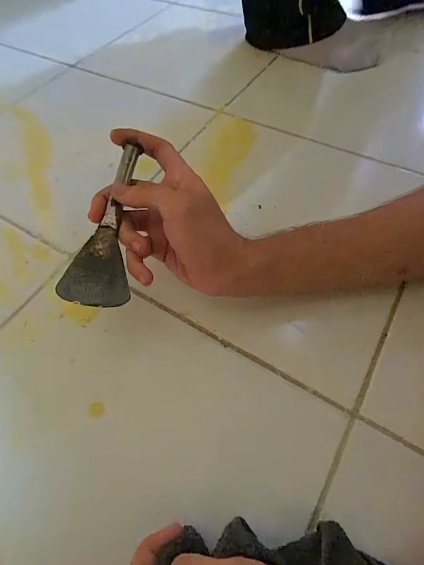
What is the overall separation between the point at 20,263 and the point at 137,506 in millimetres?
253

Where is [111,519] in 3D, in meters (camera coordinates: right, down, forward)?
(-0.073, 0.173, 0.239)

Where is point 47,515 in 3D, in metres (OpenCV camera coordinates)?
(-0.119, 0.168, 0.238)

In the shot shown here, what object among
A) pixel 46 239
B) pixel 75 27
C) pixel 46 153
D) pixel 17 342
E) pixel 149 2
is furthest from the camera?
pixel 75 27

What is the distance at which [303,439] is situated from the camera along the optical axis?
274 millimetres

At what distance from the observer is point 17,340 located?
0.294 meters

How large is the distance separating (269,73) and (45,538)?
0.622m

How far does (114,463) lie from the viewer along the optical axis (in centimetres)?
26.4

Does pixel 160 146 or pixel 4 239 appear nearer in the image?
pixel 160 146

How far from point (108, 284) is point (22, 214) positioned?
0.202 m

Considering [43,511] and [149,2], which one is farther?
[149,2]

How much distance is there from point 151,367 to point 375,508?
0.200 metres

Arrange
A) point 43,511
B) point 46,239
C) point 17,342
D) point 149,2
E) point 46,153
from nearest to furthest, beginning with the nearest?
point 43,511, point 17,342, point 46,239, point 46,153, point 149,2

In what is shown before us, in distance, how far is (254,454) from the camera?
0.901 feet

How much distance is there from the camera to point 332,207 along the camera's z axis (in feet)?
1.196

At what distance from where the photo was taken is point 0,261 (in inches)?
13.48

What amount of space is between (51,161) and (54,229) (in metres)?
0.113

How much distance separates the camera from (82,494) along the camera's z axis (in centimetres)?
25.0

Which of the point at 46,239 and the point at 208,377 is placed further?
the point at 46,239

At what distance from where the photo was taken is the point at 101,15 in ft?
2.516

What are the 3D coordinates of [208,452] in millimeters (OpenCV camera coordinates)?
(-3, 143, 277)

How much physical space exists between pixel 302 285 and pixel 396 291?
0.087m

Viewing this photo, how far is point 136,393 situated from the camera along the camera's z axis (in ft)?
0.958
